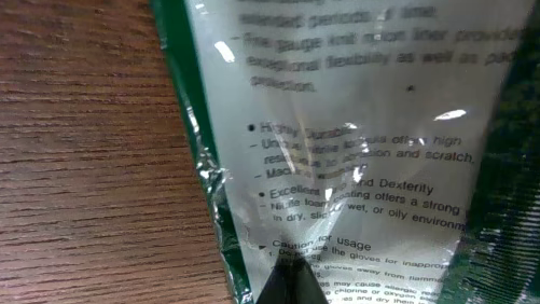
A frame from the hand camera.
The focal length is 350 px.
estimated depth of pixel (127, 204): 78 millimetres
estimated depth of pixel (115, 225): 80 millimetres
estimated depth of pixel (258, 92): 68 millimetres
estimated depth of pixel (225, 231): 85 millimetres
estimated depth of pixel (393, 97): 70 millimetres
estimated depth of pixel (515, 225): 89 millimetres
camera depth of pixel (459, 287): 100 millimetres
